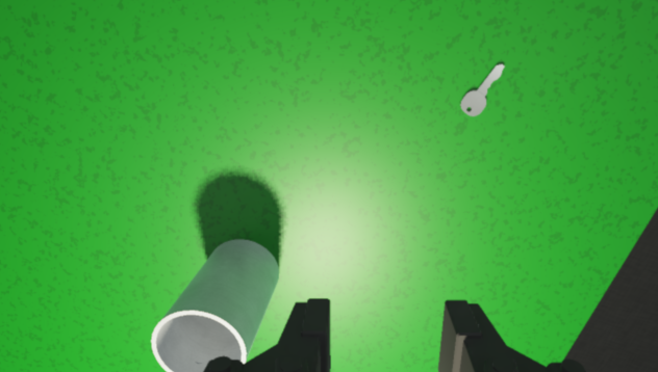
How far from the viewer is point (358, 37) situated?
0.319 m

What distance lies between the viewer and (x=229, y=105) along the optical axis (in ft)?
1.145

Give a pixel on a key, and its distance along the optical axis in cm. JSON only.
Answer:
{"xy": [479, 95], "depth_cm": 31.9}

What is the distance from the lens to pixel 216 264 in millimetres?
351

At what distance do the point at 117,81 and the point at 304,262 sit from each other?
0.223 meters

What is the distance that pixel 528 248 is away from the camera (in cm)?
36.2

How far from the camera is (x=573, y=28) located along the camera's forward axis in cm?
29.7

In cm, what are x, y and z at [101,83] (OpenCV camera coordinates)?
(-18.7, -8.5, 35.5)

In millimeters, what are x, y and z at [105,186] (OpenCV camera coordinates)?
(-202, 1, 388)

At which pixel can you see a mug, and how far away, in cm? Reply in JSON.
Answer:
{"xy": [221, 297], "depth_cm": 30.9}

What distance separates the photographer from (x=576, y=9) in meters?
0.293

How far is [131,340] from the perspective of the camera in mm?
449

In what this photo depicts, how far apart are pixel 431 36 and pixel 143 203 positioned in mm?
293

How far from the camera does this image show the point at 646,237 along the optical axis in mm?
1054

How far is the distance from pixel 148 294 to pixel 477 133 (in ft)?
1.164

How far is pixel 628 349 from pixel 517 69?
4.301 ft
